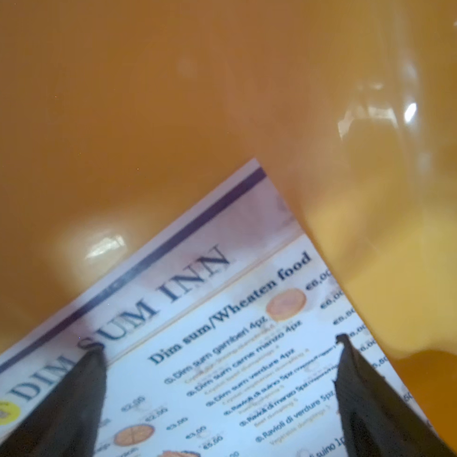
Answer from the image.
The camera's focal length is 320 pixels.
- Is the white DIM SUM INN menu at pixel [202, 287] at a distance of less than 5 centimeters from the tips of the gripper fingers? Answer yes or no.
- yes
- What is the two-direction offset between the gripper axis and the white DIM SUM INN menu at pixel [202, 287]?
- It's 0.6 centimeters to the left and 2.0 centimeters up in the gripper's frame.
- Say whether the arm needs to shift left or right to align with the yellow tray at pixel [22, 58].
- Left, I think.
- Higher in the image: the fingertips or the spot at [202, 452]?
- The fingertips are higher in the image.
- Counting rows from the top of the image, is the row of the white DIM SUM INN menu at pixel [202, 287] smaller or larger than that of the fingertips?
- The row number is smaller for the white DIM SUM INN menu at pixel [202, 287].
